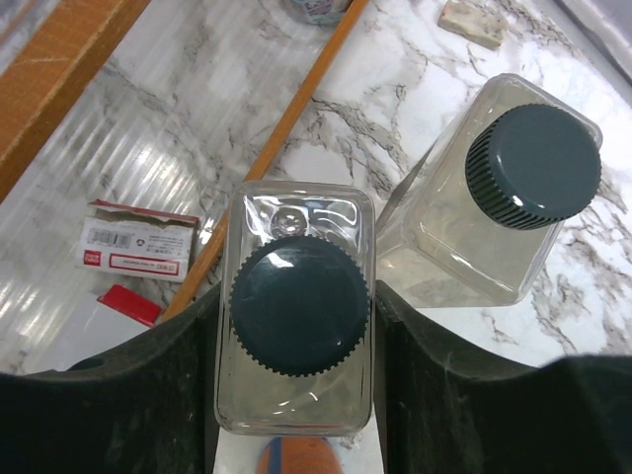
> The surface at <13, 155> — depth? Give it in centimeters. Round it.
12 centimeters or so.
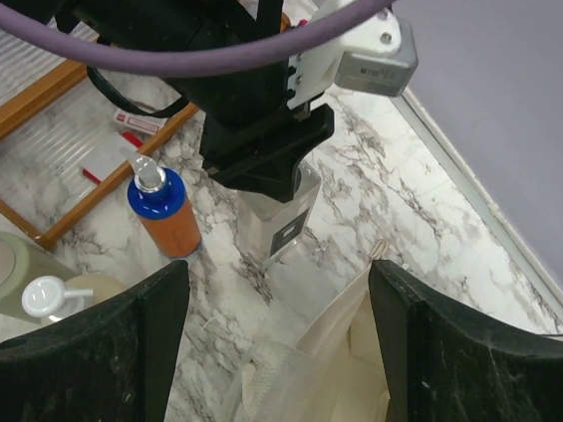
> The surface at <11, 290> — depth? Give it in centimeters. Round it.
35 centimeters or so.
